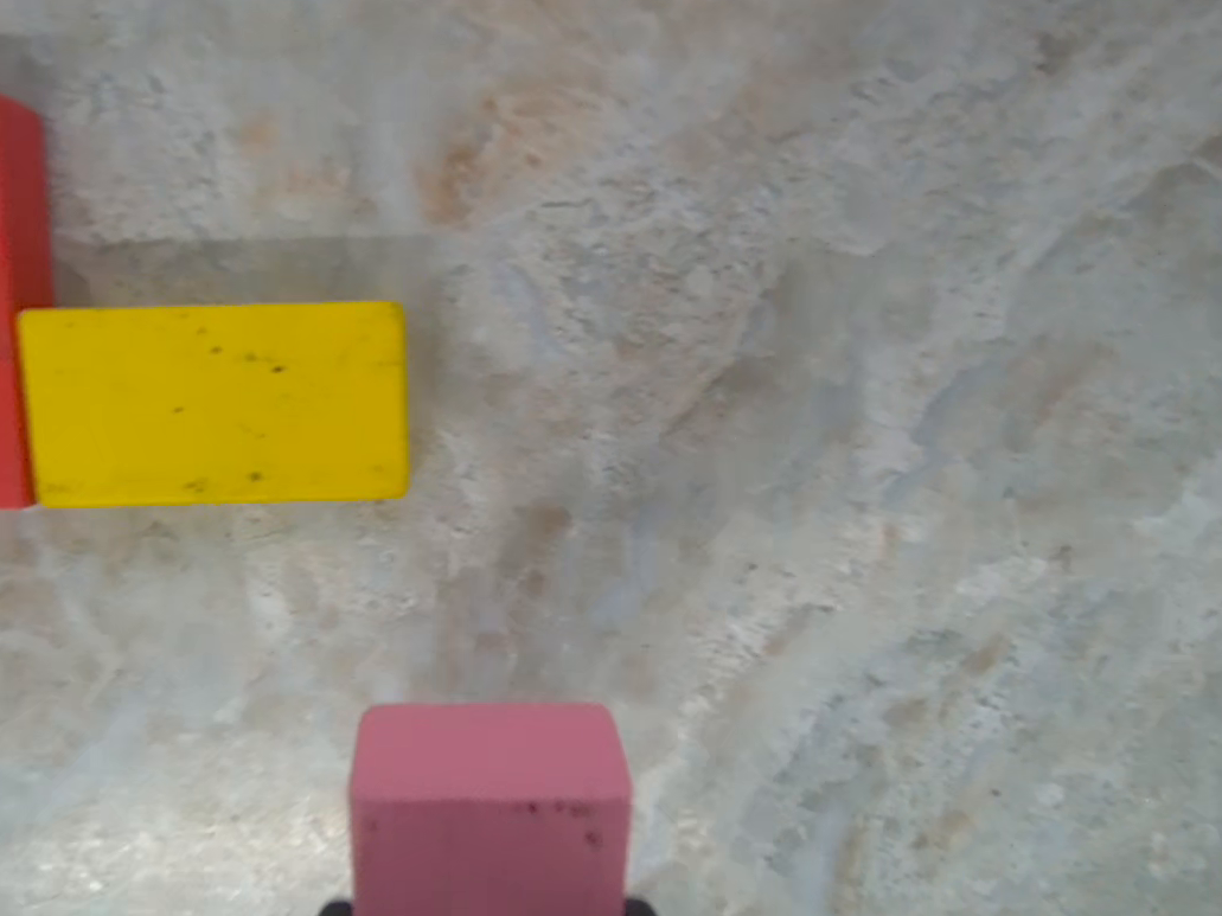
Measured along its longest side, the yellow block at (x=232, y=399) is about 0.061 metres.
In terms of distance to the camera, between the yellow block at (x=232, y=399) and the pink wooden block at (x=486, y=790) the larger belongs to the yellow block.
